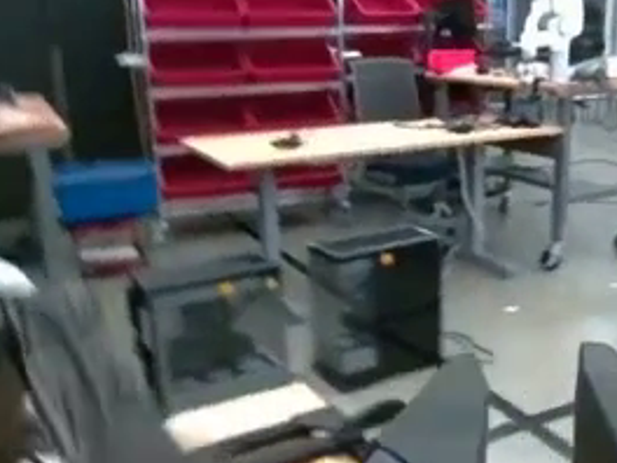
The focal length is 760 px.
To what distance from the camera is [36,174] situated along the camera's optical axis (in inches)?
107.01

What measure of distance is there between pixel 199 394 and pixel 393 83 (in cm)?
229.7

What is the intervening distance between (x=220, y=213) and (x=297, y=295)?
1.36 metres

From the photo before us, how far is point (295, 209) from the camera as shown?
4.50 metres

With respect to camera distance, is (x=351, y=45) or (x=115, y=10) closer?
(x=115, y=10)

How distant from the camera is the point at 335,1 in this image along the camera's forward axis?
474.0 cm

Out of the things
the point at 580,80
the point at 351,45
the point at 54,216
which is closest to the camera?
the point at 54,216

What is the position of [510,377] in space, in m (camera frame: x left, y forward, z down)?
(-0.754, 2.735, 0.544)

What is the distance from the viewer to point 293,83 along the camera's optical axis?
4591 mm

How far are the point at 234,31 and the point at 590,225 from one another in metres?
2.42

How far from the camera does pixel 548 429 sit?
2385mm

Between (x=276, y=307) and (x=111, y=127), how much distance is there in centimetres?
214.8

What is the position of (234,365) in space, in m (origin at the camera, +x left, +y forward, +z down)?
(0.243, 2.616, 0.459)

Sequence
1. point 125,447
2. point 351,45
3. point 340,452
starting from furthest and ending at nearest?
point 351,45 → point 340,452 → point 125,447

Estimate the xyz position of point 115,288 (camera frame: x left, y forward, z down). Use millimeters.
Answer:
(886, 3661, 270)

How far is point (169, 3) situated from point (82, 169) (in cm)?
115.8

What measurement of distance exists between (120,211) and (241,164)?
91.4cm

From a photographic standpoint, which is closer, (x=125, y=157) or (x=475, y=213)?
(x=475, y=213)

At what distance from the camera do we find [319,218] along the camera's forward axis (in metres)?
4.38

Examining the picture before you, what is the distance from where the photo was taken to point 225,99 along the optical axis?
14.743 ft

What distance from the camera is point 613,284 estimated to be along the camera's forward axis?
3592 mm

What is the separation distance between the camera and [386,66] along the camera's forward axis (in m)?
4.16

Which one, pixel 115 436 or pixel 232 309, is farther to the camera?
pixel 232 309
